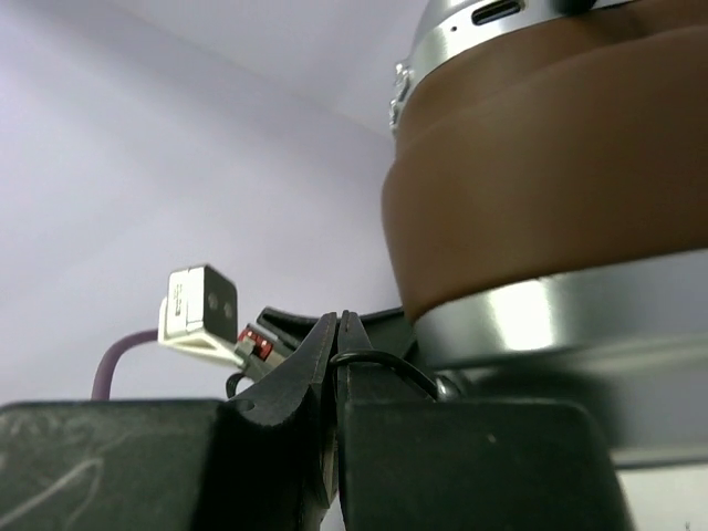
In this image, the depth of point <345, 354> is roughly 10.5 centimeters.
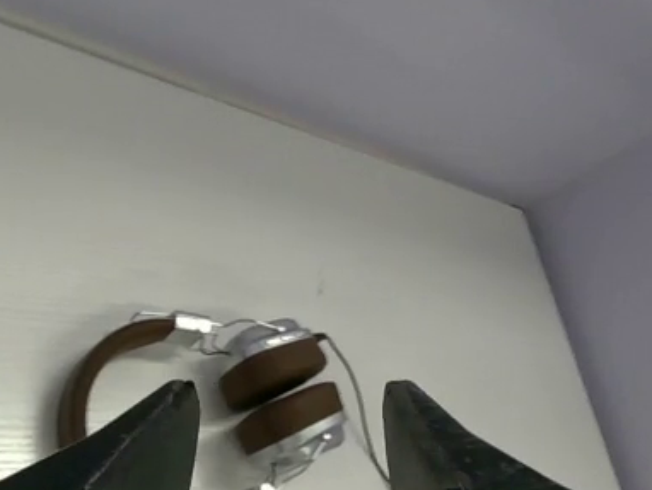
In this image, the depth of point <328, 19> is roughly 61.8 centimeters.
